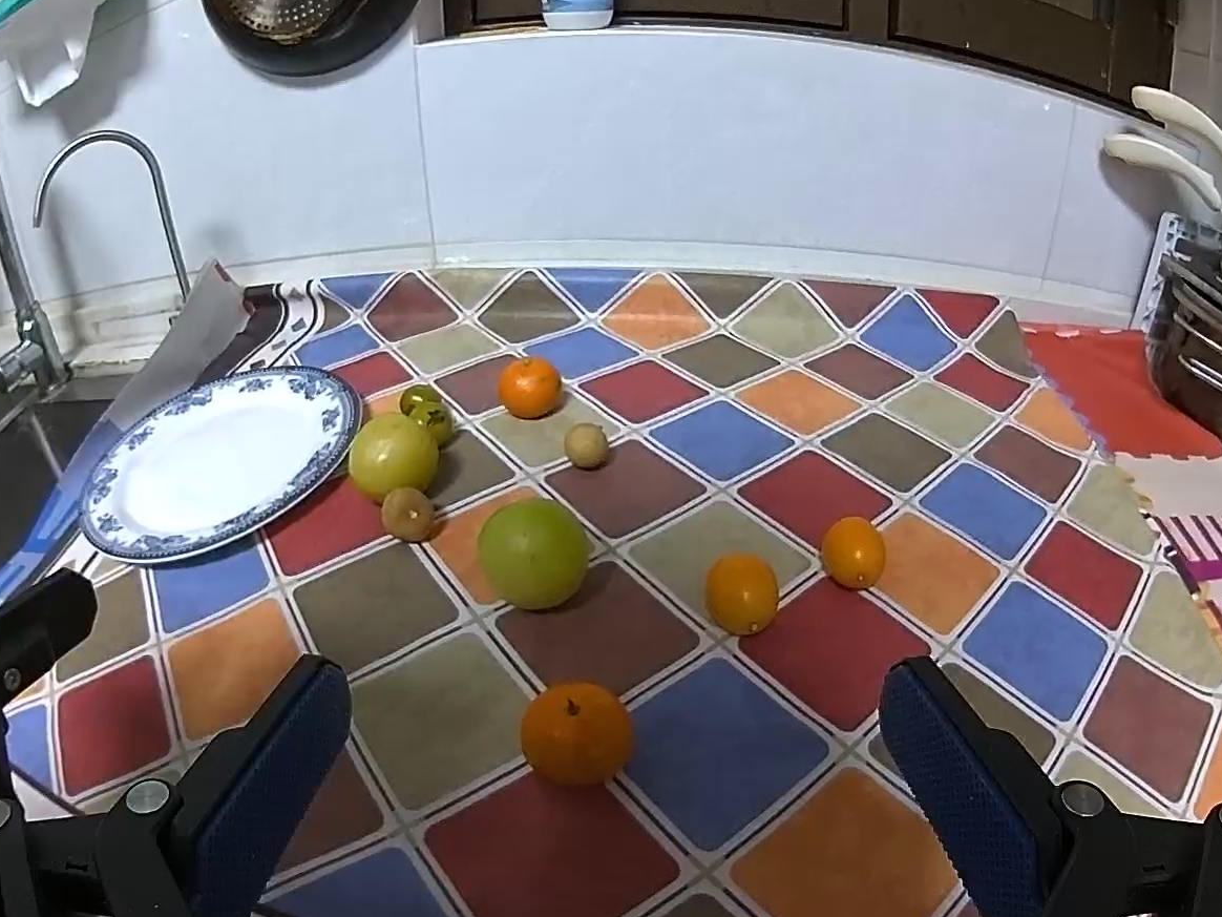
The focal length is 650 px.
To reach the yellow-green fruit @ x=392, y=459 from the image centre, should the gripper move towards or away from the image's right edge? Answer: away from
Which vertical rule-of-thirds line is the yellow-green fruit @ x=392, y=459 nearer to: right or left? Answer: left
Starting at the middle of the photo, does the path to the plate @ x=226, y=462 head towards or away from the right border? Answer: away from
